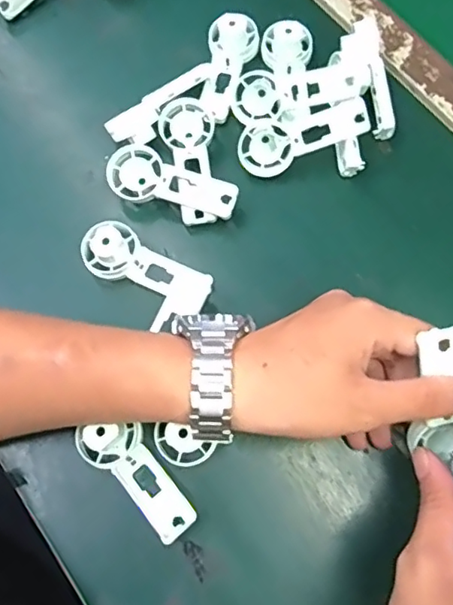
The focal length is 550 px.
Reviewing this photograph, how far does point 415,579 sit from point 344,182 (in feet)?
0.864

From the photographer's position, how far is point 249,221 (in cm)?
40.9

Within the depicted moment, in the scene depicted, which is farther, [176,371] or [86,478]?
[86,478]

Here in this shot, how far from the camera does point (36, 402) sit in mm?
312

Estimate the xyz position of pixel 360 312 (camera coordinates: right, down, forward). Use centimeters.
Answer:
(7.2, 0.5, 29.7)

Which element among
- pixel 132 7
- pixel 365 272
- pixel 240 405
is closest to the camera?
pixel 240 405

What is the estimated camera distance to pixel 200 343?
11.84 inches

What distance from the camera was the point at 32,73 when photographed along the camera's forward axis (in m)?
0.442

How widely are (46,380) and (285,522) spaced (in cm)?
16.9

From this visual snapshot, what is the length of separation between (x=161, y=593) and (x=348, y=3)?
0.464 metres

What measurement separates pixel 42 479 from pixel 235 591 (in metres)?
0.138

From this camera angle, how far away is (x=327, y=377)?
0.288 meters

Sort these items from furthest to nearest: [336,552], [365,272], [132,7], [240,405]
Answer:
[132,7] > [365,272] > [336,552] > [240,405]

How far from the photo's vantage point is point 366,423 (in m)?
0.290

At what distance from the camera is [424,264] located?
1.285 ft

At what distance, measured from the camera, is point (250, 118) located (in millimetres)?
416

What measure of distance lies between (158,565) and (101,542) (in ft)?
0.127

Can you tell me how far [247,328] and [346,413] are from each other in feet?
0.239

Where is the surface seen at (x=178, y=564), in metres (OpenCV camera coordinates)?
(-0.029, 0.158, 0.345)

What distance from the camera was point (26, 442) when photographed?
0.366 meters

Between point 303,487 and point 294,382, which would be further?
point 303,487

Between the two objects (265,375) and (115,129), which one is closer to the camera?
(265,375)

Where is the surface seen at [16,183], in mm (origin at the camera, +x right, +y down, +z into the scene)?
(-161, -92, 425)
